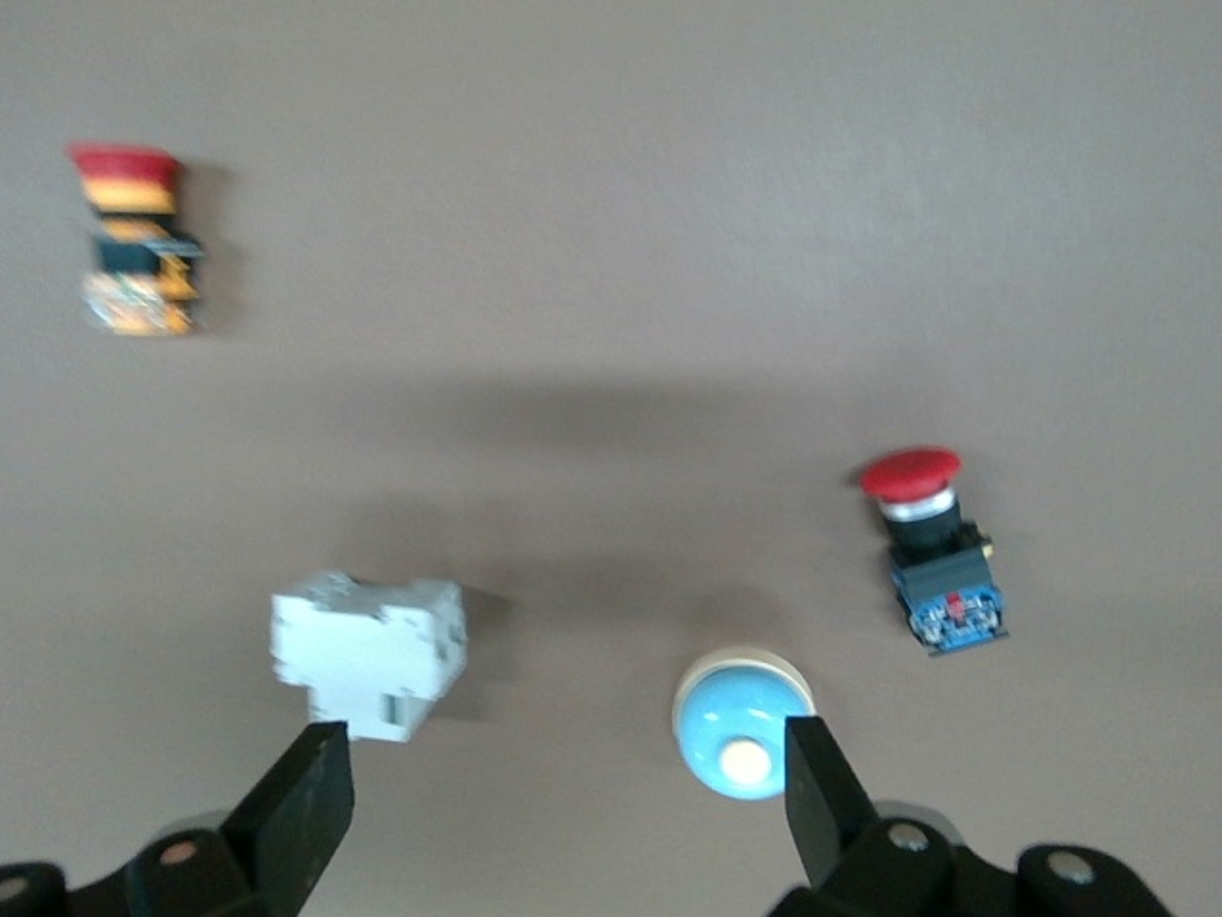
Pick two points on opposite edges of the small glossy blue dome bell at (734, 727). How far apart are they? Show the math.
True span: about 6.3 cm
Edges: (711, 787), (765, 652)
Apparent span = sqrt((765 - 711)^2 + (787 - 652)^2) = 145 px
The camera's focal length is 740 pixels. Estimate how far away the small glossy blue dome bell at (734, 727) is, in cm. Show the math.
Depth = focal length * true span / apparent span = 740 * 6.3 / 145 = 32.2 cm
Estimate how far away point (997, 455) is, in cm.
30.6
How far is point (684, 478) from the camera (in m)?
0.33
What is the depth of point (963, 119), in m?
0.28
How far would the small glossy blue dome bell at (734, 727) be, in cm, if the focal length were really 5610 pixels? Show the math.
Depth = focal length * true span / apparent span = 5610 * 6.3 / 145 = 243.7 cm
